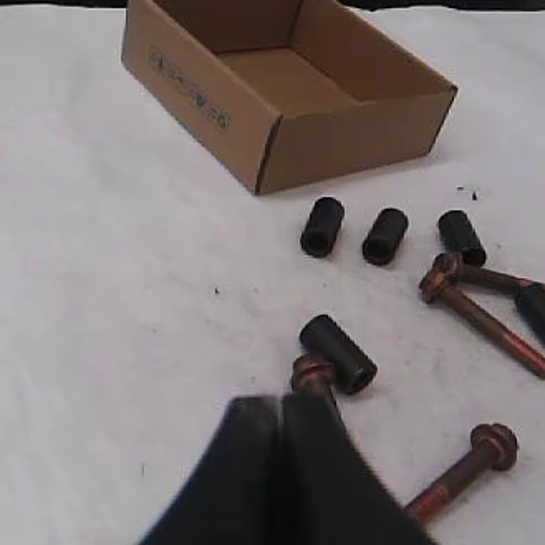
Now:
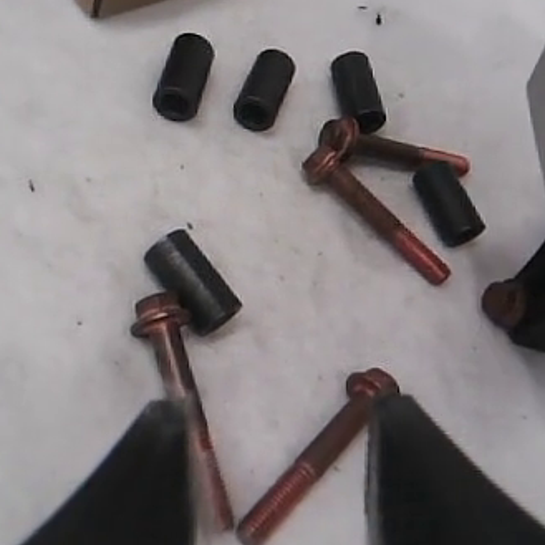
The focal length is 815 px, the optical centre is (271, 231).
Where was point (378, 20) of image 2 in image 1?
[474, 197]
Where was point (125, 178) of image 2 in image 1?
[282, 290]
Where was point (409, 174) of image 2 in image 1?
[512, 299]
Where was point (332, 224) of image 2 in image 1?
[447, 329]
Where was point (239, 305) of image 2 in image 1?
[374, 368]
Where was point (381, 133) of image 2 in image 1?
[485, 267]
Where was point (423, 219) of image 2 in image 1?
[527, 332]
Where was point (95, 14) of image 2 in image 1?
[257, 191]
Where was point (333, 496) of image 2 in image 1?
[464, 520]
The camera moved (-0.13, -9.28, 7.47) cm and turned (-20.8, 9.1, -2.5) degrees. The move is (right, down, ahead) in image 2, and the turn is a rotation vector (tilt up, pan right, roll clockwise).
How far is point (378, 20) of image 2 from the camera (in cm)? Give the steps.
Match in image 1: (474, 197)
Lens distortion: small
Without the rotation = (474, 197) rotated by (20.8, -9.1, 2.5) degrees = (359, -106)
Shift in y = -106 - 20 = -126 px
Pixels from centre = -106 - 231 = -337 px
Depth = (focal length × move down - pixels from centre × move ahead) / shift = (815 × (-9.28) - (-337) × 7.47) / (-126) = (-7563.2 - (-2517.39)) / (-126) = -5045.81 / (-126) = 40.0 cm
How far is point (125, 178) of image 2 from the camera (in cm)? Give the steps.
Match in image 1: (282, 290)
Lens distortion: small
Without the rotation = (282, 290) rotated by (20.8, -9.1, 2.5) degrees = (152, -17)
Shift in y = -17 - 178 = -195 px
Pixels from centre = -17 - 231 = -248 px
Depth = (focal length × move down - pixels from centre × move ahead) / shift = (815 × (-9.28) - (-248) × 7.47) / (-195) = (-7563.2 - (-1852.56)) / (-195) = -5710.64 / (-195) = 29.3 cm
